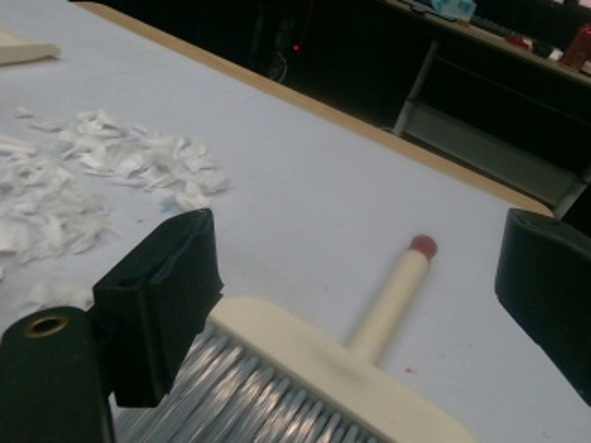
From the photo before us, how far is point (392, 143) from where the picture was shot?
542 mm

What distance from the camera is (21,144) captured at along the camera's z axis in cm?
31.6

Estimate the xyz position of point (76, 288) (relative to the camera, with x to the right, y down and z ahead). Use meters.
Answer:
(-0.121, 0.037, 0.232)

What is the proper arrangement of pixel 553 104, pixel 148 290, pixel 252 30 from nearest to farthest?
pixel 148 290 < pixel 553 104 < pixel 252 30

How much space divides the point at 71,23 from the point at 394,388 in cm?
58.9

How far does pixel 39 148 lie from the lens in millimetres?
320

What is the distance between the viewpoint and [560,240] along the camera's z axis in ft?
0.238

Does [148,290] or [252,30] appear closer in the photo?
[148,290]

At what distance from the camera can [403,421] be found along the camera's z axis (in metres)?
0.209

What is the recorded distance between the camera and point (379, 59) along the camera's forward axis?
1692 millimetres

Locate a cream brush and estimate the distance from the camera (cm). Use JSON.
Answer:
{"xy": [342, 368], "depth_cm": 22.5}

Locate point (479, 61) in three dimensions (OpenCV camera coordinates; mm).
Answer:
(702, -610, 1475)

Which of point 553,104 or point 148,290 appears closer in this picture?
point 148,290

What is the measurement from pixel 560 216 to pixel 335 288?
1642 millimetres

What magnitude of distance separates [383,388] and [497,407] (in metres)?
0.077

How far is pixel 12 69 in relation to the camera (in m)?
0.408

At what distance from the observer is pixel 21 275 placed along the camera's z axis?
23.0 centimetres

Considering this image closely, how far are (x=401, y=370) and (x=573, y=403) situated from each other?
12.2 centimetres
